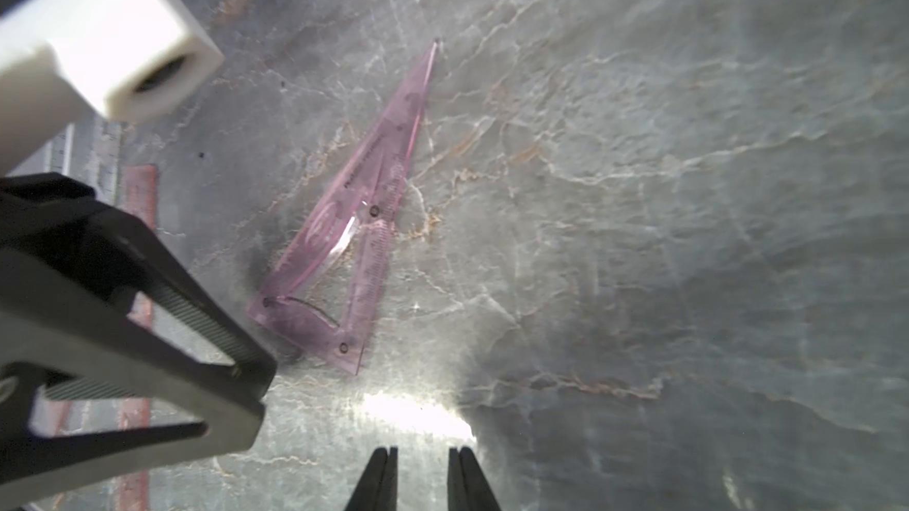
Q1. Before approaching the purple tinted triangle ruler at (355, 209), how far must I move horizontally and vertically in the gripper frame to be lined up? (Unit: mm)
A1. 25 mm to the left and 48 mm up

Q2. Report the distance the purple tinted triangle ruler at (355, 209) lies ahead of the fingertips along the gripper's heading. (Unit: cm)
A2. 7.1 cm

